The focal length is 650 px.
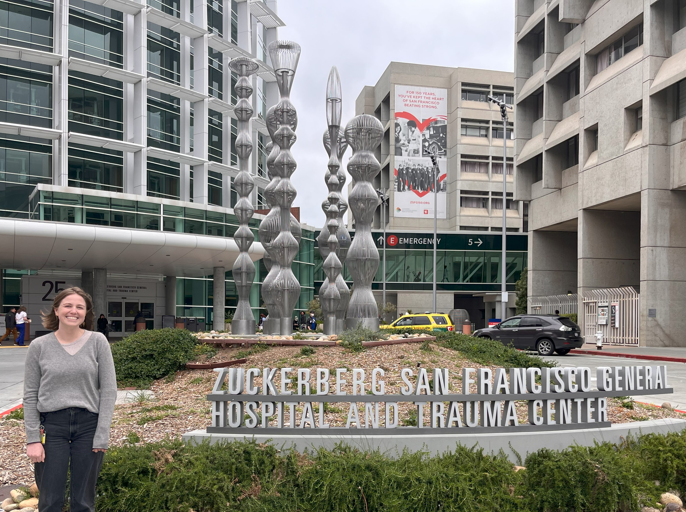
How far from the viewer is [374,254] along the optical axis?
14.2m

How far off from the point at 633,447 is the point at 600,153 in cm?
2902

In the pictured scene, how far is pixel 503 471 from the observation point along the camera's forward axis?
5.70 meters

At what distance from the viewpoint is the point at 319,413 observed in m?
6.84

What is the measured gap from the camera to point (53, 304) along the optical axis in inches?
168

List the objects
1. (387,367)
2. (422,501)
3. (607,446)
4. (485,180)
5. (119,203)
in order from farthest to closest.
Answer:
1. (485,180)
2. (119,203)
3. (387,367)
4. (607,446)
5. (422,501)

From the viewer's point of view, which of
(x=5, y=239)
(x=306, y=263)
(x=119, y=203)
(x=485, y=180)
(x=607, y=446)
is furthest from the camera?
(x=485, y=180)

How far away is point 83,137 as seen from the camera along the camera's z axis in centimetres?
3347

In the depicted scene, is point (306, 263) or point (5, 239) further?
point (306, 263)

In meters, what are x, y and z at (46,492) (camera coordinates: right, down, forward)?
(-1.87, 1.49, 4.06)

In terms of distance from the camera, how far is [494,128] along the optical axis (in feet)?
232

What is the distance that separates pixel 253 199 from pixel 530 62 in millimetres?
21966

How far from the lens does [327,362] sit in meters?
11.0

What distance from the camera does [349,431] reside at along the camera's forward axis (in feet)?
22.1

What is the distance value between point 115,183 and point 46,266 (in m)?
5.74

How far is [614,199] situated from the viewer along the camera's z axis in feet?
105

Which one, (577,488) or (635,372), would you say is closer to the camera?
(577,488)

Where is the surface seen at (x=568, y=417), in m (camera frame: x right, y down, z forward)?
(2.54, 1.82, 7.25)

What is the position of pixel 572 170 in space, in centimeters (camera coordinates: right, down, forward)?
(1367, -513, 3850)

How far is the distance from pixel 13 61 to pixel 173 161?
979 centimetres

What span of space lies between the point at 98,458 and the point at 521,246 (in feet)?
196

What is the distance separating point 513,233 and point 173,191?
34.5m
